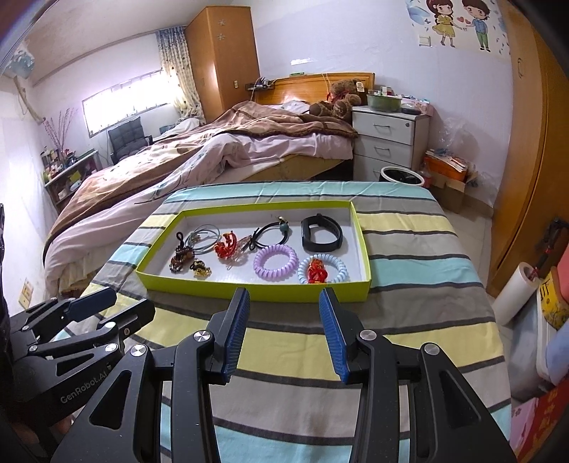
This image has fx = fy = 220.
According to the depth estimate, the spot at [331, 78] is 141.3 centimeters from the camera.
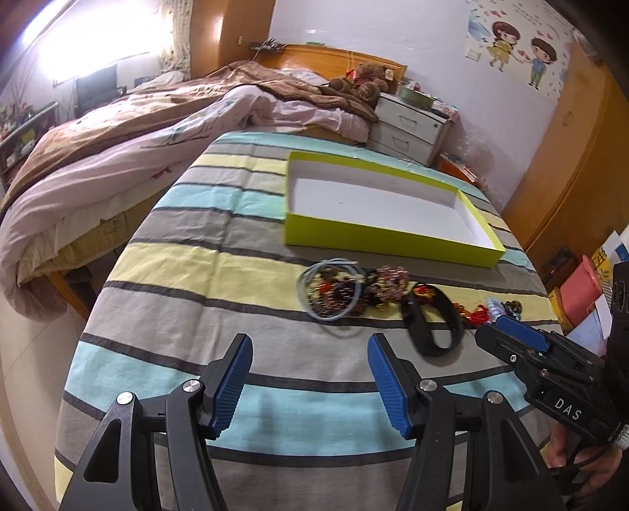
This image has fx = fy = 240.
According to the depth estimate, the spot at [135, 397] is 6.2 centimeters from the camera.
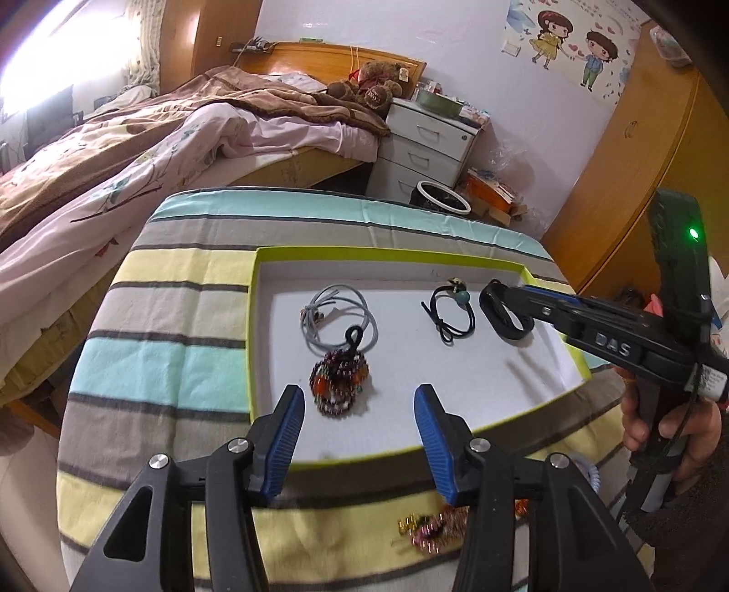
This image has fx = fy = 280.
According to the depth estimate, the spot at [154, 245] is 20.8 centimeters from the camera.
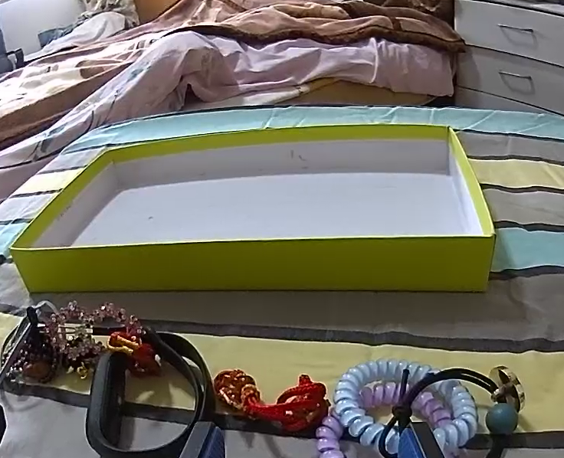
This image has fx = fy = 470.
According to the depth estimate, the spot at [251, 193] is 33.5 centimeters from the camera.
